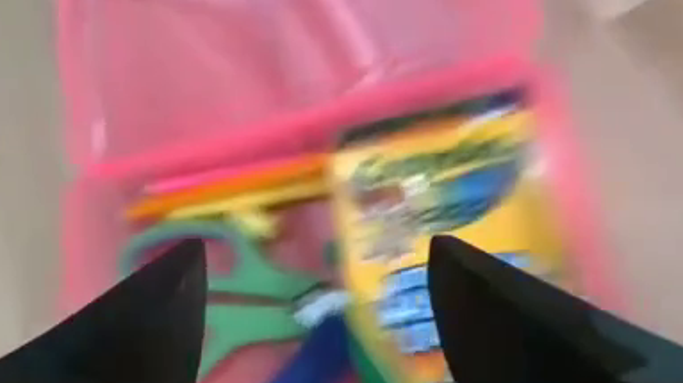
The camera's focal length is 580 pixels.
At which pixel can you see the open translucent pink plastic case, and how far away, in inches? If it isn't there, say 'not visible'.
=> 295,54, 11in
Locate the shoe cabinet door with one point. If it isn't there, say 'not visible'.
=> not visible
